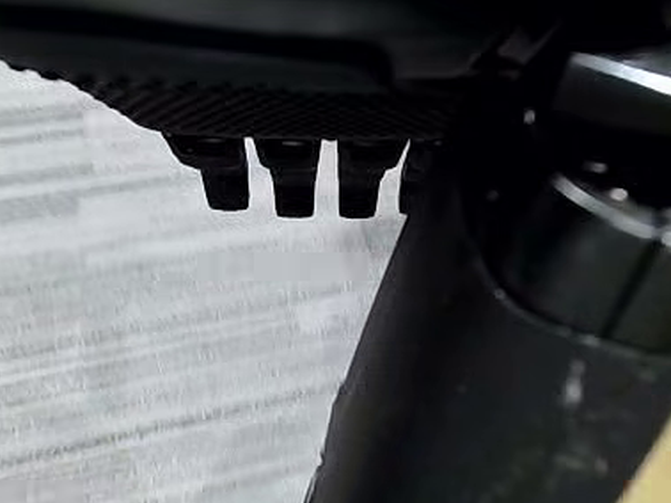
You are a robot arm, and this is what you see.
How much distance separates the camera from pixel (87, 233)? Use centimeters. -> 64.9cm
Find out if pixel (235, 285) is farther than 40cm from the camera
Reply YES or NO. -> YES
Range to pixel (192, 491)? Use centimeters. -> 54.2cm
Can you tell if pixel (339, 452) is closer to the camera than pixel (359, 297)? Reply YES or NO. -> YES
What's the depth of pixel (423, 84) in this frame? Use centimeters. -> 6.3cm
